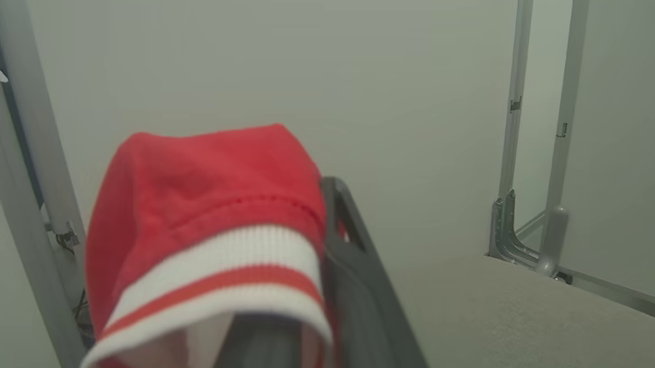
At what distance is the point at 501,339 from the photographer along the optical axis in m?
0.47

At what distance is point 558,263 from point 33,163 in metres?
1.13

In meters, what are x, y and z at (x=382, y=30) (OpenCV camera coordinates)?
(0.098, -0.274, 0.712)

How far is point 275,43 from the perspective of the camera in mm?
599

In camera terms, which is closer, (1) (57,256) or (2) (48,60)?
(2) (48,60)

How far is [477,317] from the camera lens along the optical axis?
0.51 m

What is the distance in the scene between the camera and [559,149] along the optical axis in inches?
38.33

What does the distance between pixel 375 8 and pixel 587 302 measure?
0.54 metres

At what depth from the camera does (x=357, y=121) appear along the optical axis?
2.442 feet

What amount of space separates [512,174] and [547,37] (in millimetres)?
368

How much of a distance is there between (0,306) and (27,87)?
26.3cm

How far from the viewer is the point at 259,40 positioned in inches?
22.90

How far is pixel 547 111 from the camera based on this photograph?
0.98 m

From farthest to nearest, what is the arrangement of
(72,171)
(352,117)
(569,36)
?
(569,36) > (352,117) > (72,171)

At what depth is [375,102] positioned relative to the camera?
756mm

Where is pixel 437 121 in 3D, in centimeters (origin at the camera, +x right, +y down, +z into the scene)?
(23.6, -13.5, 88.1)

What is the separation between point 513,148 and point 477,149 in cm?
15.3

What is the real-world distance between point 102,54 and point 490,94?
2.724 feet

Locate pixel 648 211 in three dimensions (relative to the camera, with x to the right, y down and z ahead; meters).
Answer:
(0.694, 0.059, 0.876)

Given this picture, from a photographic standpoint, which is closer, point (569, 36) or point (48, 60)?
point (48, 60)

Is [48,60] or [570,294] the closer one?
[48,60]

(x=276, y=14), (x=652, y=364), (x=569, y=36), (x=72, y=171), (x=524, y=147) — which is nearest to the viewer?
(x=652, y=364)

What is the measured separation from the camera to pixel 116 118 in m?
0.50
